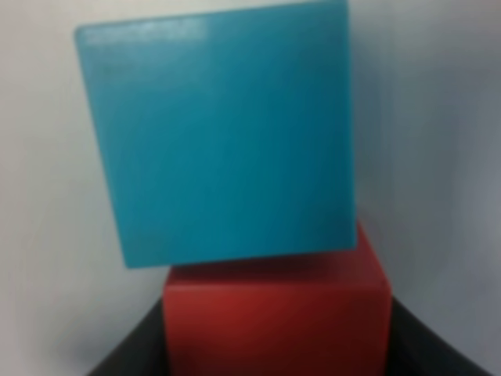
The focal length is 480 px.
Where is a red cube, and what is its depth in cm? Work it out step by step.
Position in the image: (275, 313)
Opposite edges: (163, 300), (391, 300)
Apparent span = 391 − 163 = 228 px
Real span ≈ 4.5 cm
Depth = focal length × real span / apparent span = 480 × 4.5 / 228 = 9.5 cm
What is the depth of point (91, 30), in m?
0.073
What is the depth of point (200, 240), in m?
0.085
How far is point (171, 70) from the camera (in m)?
0.075
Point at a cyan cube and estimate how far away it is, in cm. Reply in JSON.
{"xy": [223, 133], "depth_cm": 7.9}
